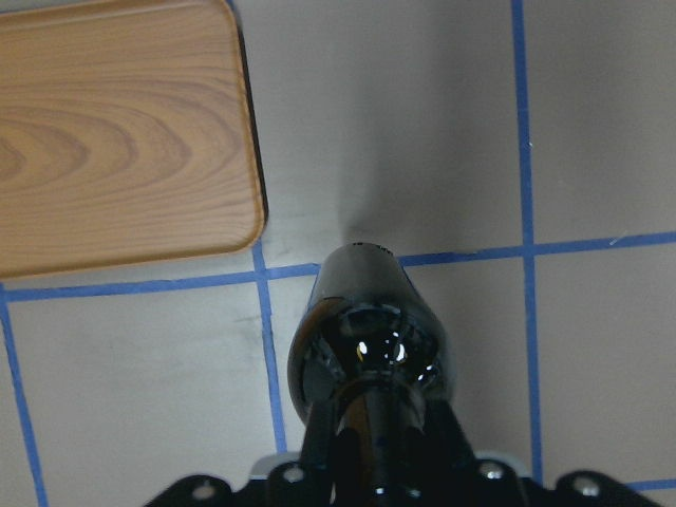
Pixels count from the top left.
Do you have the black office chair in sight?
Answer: No.
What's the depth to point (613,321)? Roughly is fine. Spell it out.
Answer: Four hundred forty-six millimetres.
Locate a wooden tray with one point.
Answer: (116,138)
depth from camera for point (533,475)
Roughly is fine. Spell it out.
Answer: Four hundred sixty-eight millimetres.
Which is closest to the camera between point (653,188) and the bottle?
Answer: The bottle.
